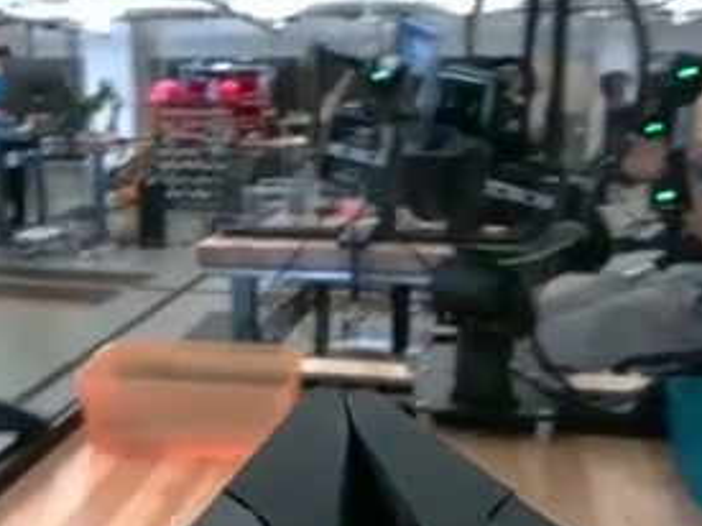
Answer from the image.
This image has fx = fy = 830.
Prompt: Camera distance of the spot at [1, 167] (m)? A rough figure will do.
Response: 5.4 m

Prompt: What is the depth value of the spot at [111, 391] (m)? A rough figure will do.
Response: 0.7 m

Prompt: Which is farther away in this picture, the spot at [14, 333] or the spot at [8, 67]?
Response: The spot at [8, 67]

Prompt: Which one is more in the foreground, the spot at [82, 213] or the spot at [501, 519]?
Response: The spot at [501, 519]

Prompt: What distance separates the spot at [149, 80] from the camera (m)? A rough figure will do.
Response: 5.4 m

